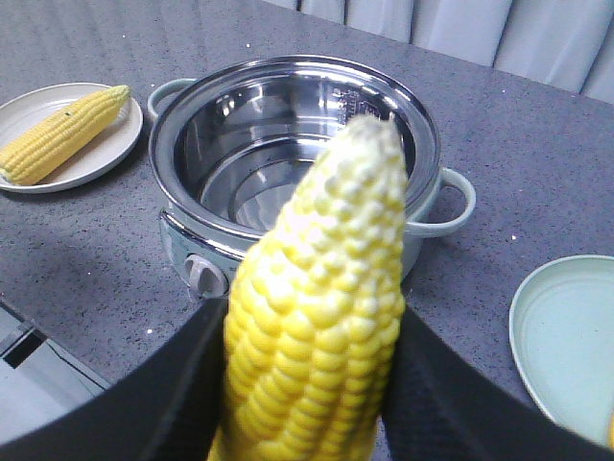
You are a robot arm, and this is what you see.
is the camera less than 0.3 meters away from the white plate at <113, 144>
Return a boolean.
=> false
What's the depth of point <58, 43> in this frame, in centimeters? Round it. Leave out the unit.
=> 76
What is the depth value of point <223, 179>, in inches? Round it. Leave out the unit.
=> 19
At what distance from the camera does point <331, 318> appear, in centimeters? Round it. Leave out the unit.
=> 9
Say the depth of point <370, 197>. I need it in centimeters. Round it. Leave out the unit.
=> 9
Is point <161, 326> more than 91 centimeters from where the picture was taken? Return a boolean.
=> false
